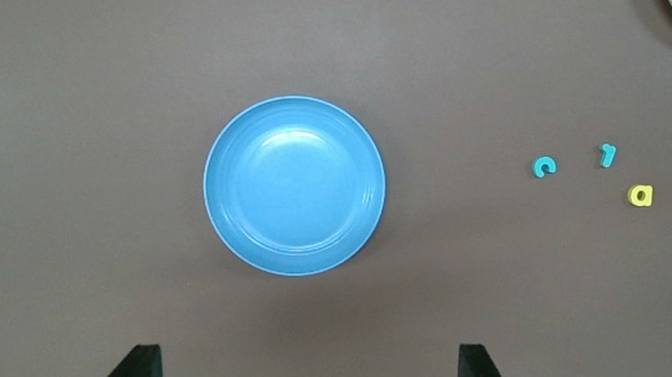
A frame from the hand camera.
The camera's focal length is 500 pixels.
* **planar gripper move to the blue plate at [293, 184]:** Left by 47 mm, up by 5 mm
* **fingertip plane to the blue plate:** 406 mm
